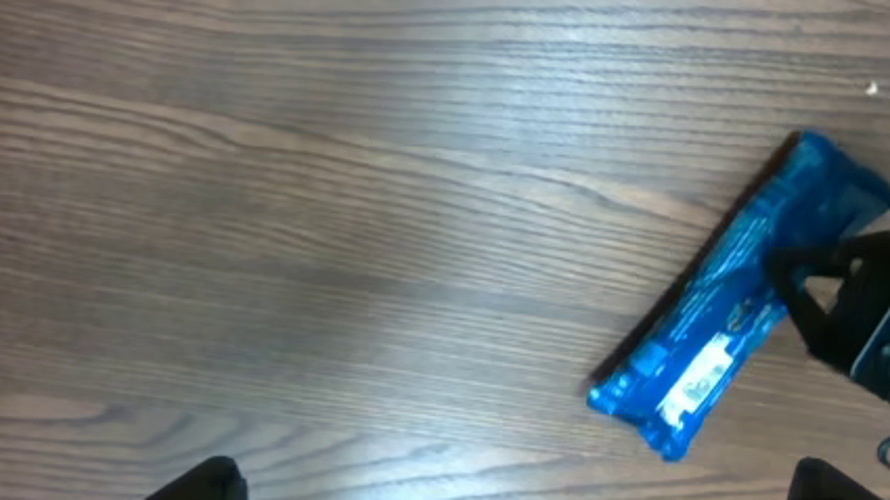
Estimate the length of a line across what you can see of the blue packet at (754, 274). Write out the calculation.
Actual span ≈ 19.0 cm
Edges: (631, 421), (851, 160)
Span in the image = sqrt((851 - 631)^2 + (421 - 160)^2) = 341 px
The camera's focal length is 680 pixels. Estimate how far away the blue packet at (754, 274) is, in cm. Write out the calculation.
Distance = focal length * actual span / span in the image = 680 * 19.0 / 341 = 37.9 cm
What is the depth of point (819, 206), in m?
0.371
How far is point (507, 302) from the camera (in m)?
0.381
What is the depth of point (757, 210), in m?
0.369
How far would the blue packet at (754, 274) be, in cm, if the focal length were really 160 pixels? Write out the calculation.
Distance = focal length * actual span / span in the image = 160 * 19.0 / 341 = 8.9 cm
